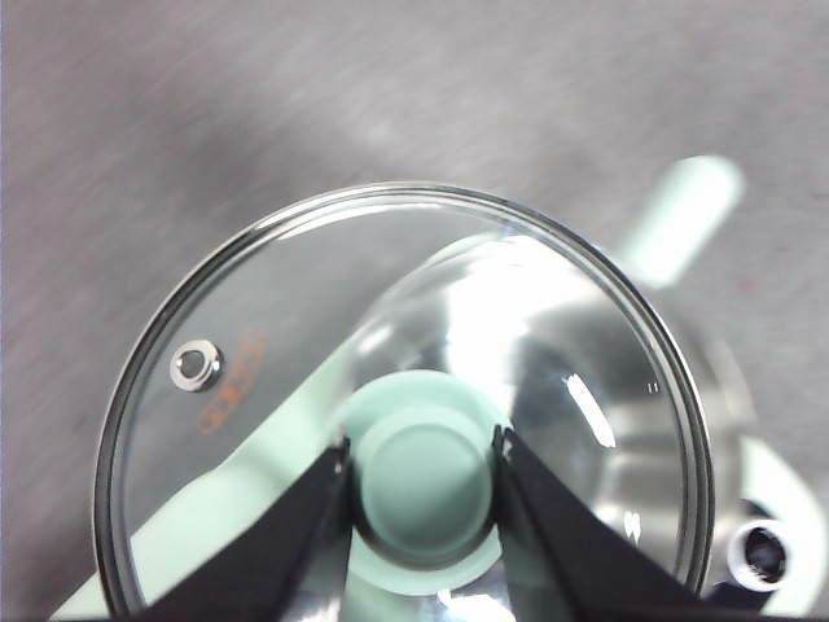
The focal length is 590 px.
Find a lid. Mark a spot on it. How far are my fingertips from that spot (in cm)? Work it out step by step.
Where the fingertips would meet: at (428, 453), depth ≈ 12.3 cm
Lid: at (407, 318), depth ≈ 17.6 cm
Ahead = object depth - fingertip depth = 17.6 - 12.3 = 5.3 cm
Right of the fingertips ≈ -0.6 cm
Down from the fingertips ≈ -2.8 cm
Straight-line distance = sqrt(ahead^2 + right^2 + down^2) = sqrt(5.3^2 + (-0.6)^2 + (-2.8)^2) = 6.0 cm
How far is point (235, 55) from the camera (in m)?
0.409
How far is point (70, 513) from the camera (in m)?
0.332
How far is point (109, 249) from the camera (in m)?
0.370
